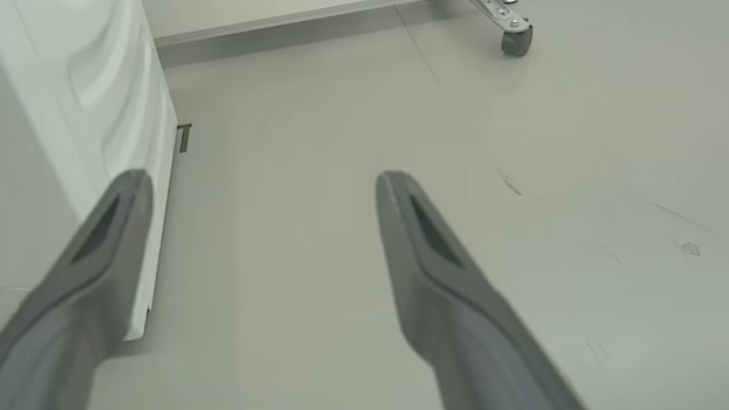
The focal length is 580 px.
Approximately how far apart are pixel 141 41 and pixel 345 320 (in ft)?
1.72

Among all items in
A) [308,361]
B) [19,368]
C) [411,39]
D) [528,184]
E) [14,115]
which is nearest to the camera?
[19,368]

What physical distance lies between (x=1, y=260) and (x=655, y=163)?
81.4 cm

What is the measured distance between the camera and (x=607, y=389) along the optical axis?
0.60 metres

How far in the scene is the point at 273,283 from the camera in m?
0.71

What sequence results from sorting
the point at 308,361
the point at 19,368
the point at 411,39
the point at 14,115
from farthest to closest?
the point at 411,39
the point at 308,361
the point at 14,115
the point at 19,368

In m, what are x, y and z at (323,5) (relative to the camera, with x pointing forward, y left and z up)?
(1.120, 0.083, 0.395)

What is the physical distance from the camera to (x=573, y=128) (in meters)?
0.92

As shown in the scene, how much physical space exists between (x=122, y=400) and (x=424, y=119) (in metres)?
0.63

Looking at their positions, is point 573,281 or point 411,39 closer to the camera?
point 573,281

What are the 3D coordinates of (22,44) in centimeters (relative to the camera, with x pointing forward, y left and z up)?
(41.4, 27.6, 13.1)

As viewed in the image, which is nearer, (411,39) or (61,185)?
(61,185)

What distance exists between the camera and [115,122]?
0.62 metres

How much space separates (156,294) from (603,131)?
0.68m

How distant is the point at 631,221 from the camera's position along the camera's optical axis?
765 millimetres

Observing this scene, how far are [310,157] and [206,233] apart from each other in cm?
21.9

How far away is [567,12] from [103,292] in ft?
4.18

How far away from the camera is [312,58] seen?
1.17 meters

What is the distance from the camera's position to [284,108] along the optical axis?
1.03 m

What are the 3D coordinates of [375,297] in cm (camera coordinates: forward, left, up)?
(69.1, -0.9, -10.8)

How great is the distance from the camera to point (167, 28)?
1.07 metres

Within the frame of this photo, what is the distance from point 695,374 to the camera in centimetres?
60.8

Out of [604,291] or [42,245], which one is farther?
[604,291]
